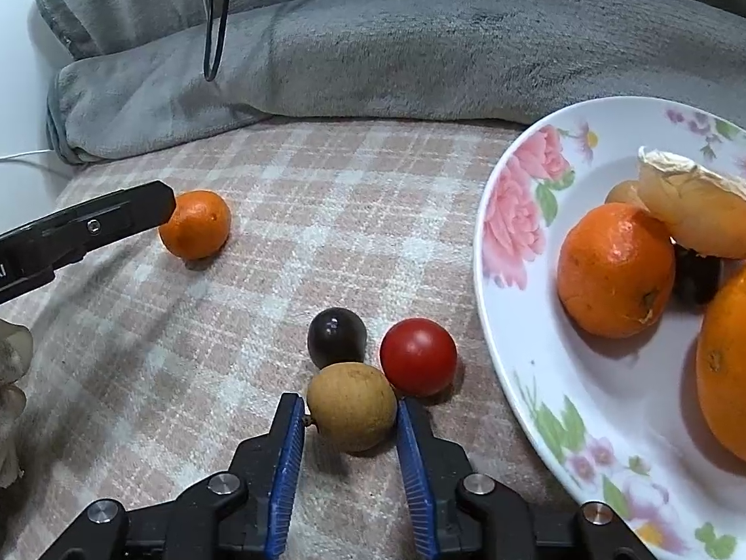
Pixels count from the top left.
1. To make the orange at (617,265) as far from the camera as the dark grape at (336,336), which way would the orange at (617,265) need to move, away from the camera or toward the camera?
away from the camera
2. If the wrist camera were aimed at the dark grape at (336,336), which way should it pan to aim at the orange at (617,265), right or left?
right
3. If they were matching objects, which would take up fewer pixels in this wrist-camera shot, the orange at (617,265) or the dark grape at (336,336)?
the dark grape
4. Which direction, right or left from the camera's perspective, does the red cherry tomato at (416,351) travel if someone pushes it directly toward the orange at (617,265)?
right
